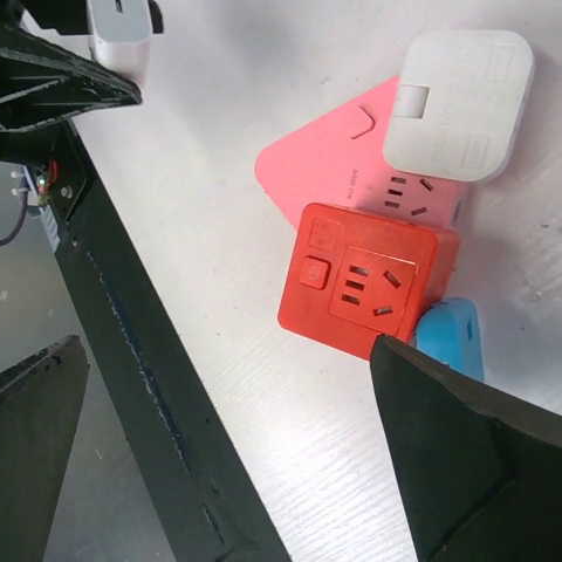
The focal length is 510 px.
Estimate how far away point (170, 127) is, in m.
0.44
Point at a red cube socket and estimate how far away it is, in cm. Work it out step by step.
Pixel: (374, 262)
Endpoints: (351, 353), (383, 217)
Apparent size = sqrt((383 - 351)^2 + (353 - 217)^2) = 140 px
Actual size ≈ 5.8 cm
Distance = focal length * actual size / apparent size = 510 * 5.8 / 140 = 21.1 cm
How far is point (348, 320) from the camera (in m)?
0.21
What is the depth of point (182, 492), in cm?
43.3
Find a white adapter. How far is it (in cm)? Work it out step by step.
Pixel: (466, 73)
Endpoints: (442, 176), (477, 31)
Apparent size = sqrt((477 - 442)^2 + (176 - 31)^2) = 149 px
Actual size ≈ 6.4 cm
Distance = focal length * actual size / apparent size = 510 * 6.4 / 149 = 21.9 cm
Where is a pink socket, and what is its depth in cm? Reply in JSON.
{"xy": [322, 166], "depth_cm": 27.8}
